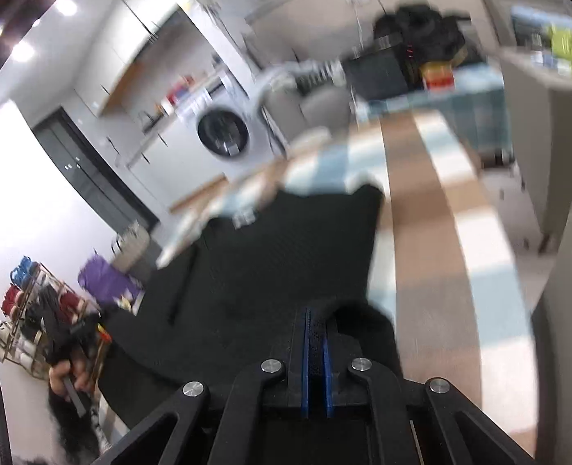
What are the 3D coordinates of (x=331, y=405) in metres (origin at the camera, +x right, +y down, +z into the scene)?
(0.012, 0.051, 0.061)

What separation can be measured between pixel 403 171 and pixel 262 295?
246 millimetres

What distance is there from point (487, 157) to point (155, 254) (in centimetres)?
212.6

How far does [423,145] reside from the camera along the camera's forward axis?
0.331 meters

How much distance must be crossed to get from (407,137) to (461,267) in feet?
0.902

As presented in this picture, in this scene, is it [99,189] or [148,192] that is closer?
[99,189]

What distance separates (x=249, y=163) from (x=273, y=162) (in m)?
1.782

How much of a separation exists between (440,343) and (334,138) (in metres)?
0.470

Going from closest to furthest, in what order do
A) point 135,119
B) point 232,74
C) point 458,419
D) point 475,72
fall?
point 458,419, point 475,72, point 232,74, point 135,119

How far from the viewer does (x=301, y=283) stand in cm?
25.3

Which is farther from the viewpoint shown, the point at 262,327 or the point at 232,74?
the point at 232,74

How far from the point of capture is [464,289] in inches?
6.51

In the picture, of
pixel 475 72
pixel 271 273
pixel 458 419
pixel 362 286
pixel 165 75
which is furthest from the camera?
pixel 165 75

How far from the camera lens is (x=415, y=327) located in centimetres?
17.1

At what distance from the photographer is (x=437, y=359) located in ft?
0.469

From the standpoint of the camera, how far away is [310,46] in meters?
1.808

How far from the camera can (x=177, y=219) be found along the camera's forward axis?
119.32 inches

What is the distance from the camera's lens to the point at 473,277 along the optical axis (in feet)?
0.547

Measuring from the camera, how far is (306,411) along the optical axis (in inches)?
2.41

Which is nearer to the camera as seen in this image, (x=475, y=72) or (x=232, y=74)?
(x=475, y=72)

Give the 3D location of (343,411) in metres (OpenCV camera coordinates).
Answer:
(0.016, 0.054, 0.061)

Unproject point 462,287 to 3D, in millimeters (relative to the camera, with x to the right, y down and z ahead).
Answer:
(146, 43, 168)

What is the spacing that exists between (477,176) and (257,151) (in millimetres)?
2093
